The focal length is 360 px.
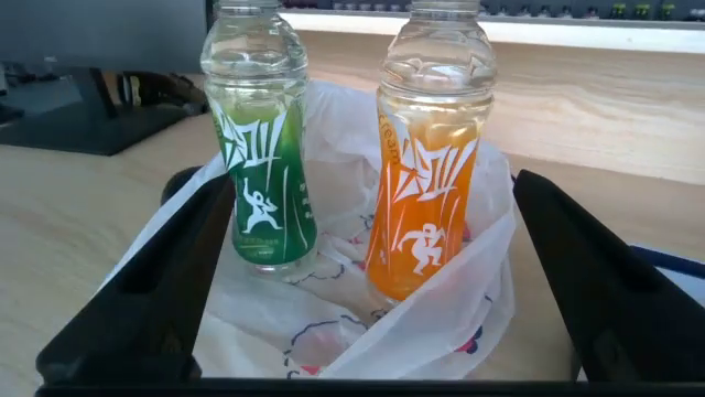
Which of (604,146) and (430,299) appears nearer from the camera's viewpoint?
(430,299)

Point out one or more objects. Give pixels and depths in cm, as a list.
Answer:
- green bottle (259, 175): 25.5 cm
- shopping bag (452, 330): 22.2 cm

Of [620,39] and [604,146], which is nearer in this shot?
[620,39]

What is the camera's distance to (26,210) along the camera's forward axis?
425 millimetres

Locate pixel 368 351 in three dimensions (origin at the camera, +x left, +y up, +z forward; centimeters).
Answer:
(-1.1, -8.4, 19.7)

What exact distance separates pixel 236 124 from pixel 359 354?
156 millimetres

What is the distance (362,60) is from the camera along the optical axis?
602 mm

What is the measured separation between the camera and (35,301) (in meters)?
0.300

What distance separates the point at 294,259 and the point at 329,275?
0.122 ft

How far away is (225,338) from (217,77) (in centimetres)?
17.1

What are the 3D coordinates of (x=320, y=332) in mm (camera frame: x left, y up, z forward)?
(21, -98, 262)

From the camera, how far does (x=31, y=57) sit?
0.614 meters

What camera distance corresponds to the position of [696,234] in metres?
0.382

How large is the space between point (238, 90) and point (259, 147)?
0.132 ft

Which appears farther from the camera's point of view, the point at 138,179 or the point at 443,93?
the point at 138,179

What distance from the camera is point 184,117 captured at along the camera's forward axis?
69.9 cm

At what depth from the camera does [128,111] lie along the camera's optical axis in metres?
0.697

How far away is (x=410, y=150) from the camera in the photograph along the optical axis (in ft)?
0.651
